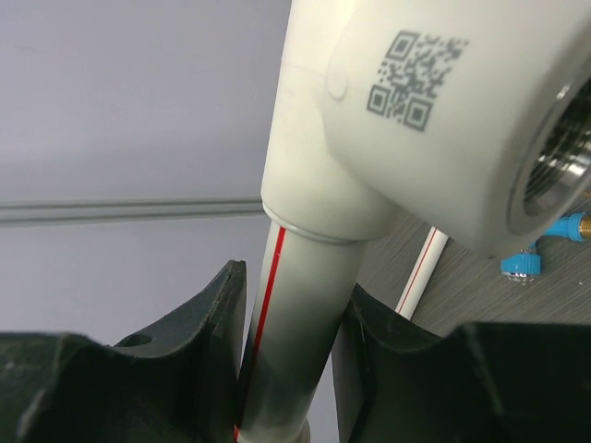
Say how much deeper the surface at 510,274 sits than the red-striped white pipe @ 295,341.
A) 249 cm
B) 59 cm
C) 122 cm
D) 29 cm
D) 29 cm
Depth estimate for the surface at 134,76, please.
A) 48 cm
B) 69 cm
A) 48 cm
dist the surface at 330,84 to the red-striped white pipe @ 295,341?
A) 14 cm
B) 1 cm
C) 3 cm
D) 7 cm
D) 7 cm
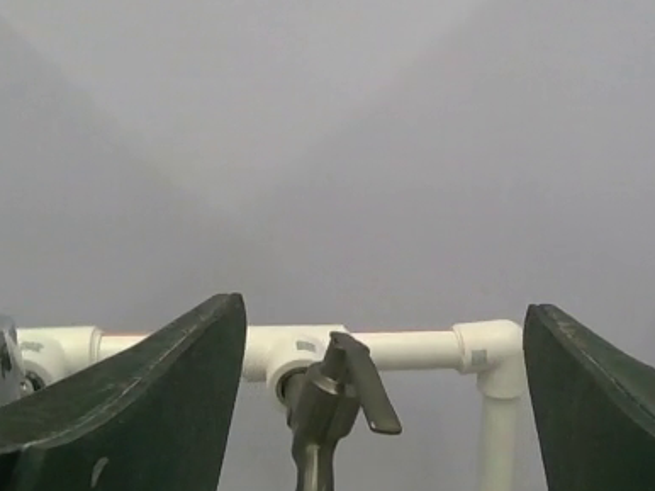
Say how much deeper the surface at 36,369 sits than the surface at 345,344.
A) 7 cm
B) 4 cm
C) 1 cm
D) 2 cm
A) 7 cm
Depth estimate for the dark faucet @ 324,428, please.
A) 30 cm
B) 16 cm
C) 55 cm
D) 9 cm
A) 30 cm
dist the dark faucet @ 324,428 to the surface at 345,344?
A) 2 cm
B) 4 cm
B) 4 cm
